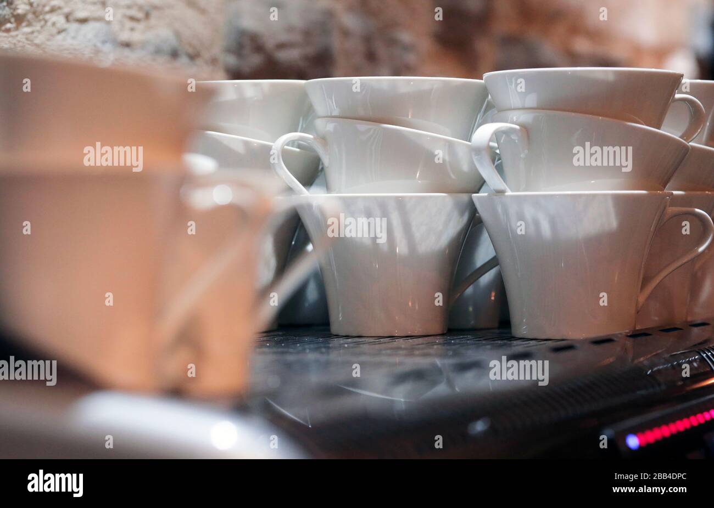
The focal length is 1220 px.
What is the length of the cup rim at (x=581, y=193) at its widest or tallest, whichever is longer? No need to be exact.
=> about 102 millimetres
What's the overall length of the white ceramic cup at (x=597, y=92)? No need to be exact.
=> about 109 millimetres
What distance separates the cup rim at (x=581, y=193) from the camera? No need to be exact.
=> about 593 millimetres
